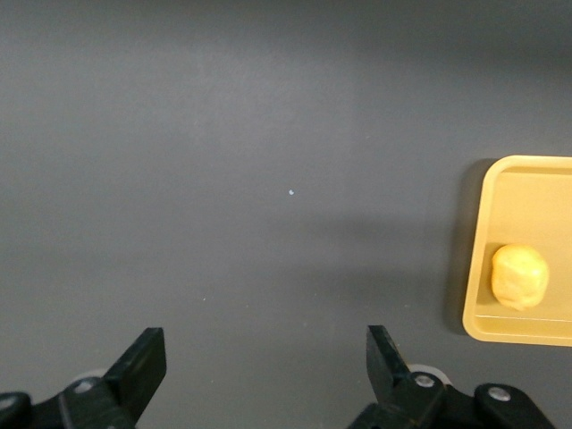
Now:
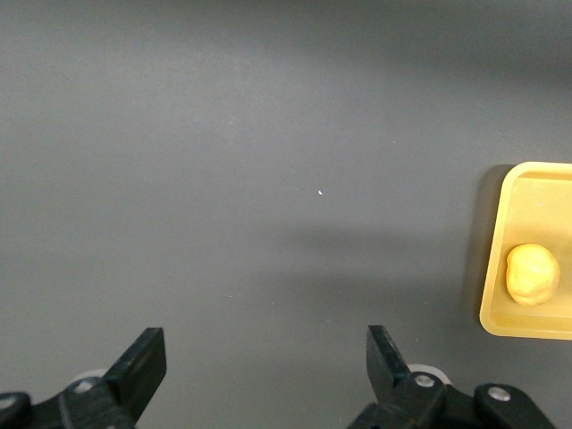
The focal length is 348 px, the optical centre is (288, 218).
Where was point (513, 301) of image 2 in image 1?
[498, 304]
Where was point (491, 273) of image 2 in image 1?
[474, 273]
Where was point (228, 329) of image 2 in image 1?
[203, 332]
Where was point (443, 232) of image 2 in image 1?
[423, 232]
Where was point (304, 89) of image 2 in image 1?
[270, 85]
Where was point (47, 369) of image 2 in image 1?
[29, 371]
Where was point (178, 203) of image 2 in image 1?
[147, 205]
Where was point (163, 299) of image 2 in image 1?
[137, 302]
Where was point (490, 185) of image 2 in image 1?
[472, 181]
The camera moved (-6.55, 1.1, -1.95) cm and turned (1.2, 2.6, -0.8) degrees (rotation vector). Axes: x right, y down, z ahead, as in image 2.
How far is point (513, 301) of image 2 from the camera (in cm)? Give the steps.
In image 1: (498, 304)
Lens distortion: small
Corrected for the turn = (498, 304) rotated by (-1.2, -2.6, 0.8) degrees = (477, 312)
Disparity in x = 477 − 513 = -36 px
Pixels from centre = 477 − 288 = 189 px
Depth = (focal length × move right − pixels from centre × move ahead) ÷ disparity = (348 × (-6.55) − 189 × (-1.95)) ÷ (-36) = (-2279.4 − (-368.55)) ÷ (-36) = -1910.85 ÷ (-36) = 53.1 cm
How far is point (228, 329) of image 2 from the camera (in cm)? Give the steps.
In image 1: (203, 332)
Lens distortion: small
Corrected for the turn = (203, 332) rotated by (-1.2, -2.6, 0.8) degrees = (184, 340)
Disparity in x = 184 − 228 = -44 px
Pixels from centre = 184 − 288 = -104 px
Depth = (focal length × move right − pixels from centre × move ahead) ÷ disparity = (348 × (-6.55) − (-104) × (-1.95)) ÷ (-44) = (-2279.4 − 202.8) ÷ (-44) = -2482.2 ÷ (-44) = 56.4 cm
